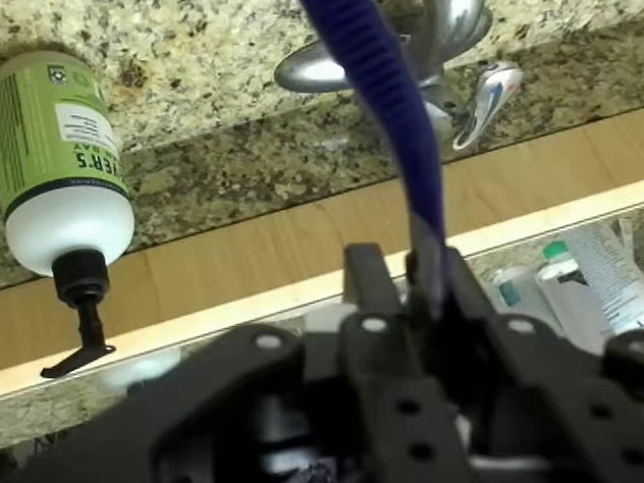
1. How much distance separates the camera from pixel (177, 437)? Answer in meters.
about 0.097 m
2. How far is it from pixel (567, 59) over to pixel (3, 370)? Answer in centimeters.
about 47.8 cm
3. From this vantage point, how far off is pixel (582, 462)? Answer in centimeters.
about 9.3 cm
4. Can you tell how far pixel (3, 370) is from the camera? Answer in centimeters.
about 45.3 cm
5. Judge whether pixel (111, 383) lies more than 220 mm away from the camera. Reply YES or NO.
YES
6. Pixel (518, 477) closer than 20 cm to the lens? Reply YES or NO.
YES
